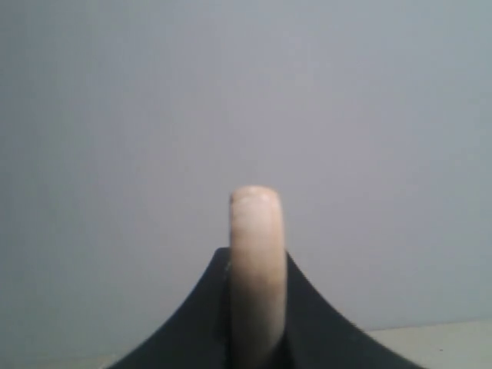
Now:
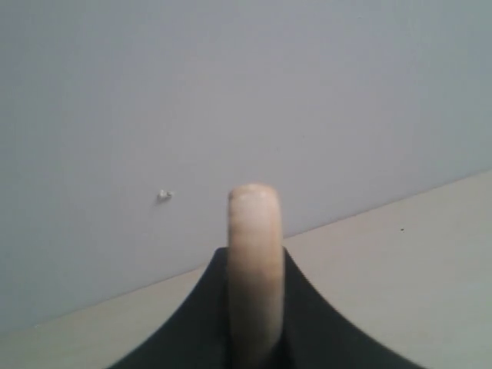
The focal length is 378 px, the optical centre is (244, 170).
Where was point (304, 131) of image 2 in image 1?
[377, 254]
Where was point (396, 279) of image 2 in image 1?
out of view
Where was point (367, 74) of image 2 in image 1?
[429, 221]
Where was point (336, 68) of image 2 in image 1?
[404, 213]
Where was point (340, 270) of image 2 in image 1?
out of view
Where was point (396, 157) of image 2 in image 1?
[455, 291]
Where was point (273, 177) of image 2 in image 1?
[349, 283]
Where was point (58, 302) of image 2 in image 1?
hidden
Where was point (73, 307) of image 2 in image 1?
hidden
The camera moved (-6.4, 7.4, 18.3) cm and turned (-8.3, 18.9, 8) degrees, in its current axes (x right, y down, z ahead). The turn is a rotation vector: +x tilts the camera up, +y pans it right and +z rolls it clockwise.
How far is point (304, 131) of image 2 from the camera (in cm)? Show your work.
In image 1: (377, 254)
Lens distortion: small
Corrected for the turn = (377, 254) rotated by (8.3, -18.9, -8) degrees = (252, 185)
Parallax in y = 185 - 131 = 54 px
Pixels from centre = 185 - 170 = 15 px
Depth = (focal length × move down - pixels from centre × move ahead) / parallax = (378 × 7.4 - 15 × 18.3) / 54 = (2797.2 - 274.5) / 54 = 2522.7 / 54 = 46.7 cm
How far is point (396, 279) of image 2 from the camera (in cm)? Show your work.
In image 1: out of view, so can't triangulate
Depth ≈ 37.3 cm
